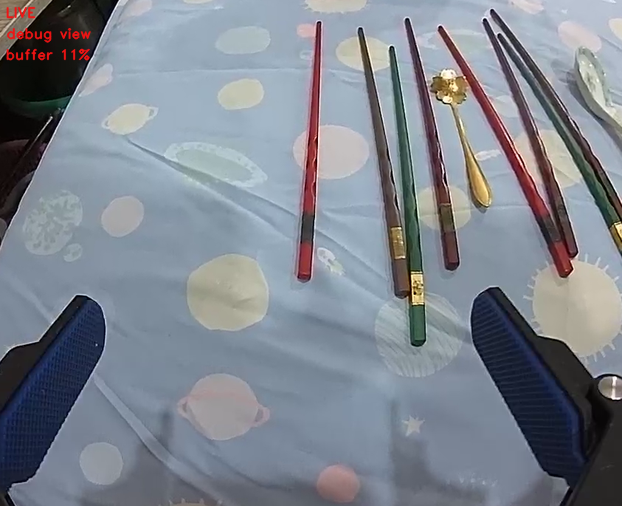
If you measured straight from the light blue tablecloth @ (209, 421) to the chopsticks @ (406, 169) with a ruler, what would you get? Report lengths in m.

0.186

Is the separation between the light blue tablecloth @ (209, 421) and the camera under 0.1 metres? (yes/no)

no

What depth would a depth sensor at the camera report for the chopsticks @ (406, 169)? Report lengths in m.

0.277

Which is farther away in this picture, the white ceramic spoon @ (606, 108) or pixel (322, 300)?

white ceramic spoon @ (606, 108)

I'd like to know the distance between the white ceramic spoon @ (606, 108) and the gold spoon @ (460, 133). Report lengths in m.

0.135

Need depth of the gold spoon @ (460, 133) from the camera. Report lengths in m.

0.293

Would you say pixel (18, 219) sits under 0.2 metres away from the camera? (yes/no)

no

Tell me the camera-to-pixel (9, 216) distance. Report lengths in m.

0.560

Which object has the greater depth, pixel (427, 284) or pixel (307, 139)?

pixel (307, 139)

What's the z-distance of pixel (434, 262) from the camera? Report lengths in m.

0.249

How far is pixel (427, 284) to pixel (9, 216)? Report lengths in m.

0.597

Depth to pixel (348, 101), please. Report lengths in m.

0.313

